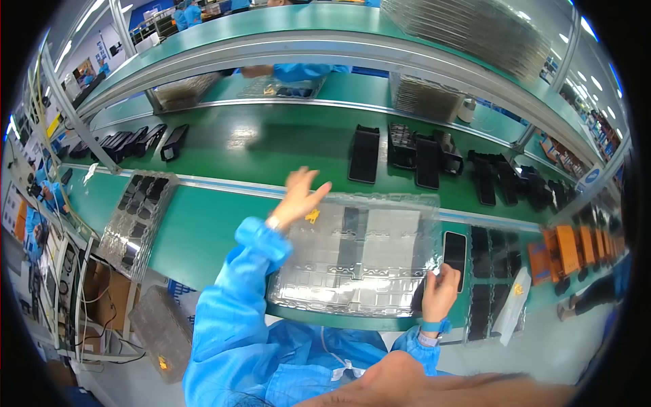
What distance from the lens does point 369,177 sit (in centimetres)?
58.5

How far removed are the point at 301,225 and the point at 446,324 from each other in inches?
15.35

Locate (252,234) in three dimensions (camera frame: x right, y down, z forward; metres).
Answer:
(-0.117, 0.059, 0.350)

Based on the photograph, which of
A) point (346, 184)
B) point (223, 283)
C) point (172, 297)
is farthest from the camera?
point (172, 297)

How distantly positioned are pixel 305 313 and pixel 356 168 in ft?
1.444

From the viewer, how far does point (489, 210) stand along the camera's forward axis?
51.1cm

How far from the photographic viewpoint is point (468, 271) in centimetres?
42.7

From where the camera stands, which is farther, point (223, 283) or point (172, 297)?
point (172, 297)

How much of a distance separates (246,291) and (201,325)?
0.109 metres

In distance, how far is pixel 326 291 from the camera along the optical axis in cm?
41.2

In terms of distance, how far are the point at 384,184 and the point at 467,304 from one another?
419 millimetres

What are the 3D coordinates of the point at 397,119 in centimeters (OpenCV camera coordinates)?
(31.3, -32.7, 74.9)

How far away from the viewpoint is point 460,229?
0.491m

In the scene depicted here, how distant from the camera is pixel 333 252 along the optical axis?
1.502 ft

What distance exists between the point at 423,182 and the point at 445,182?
0.084 meters

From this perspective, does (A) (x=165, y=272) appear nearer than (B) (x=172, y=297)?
Yes

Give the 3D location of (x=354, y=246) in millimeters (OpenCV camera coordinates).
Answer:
(81, 105, 470)

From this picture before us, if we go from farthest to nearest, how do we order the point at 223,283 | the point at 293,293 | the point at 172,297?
the point at 172,297
the point at 293,293
the point at 223,283

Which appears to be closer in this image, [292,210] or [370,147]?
[292,210]

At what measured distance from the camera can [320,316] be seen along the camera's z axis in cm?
51.9

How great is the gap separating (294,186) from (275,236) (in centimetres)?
11.4

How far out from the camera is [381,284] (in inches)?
15.91

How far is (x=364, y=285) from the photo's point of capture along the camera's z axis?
0.407 meters
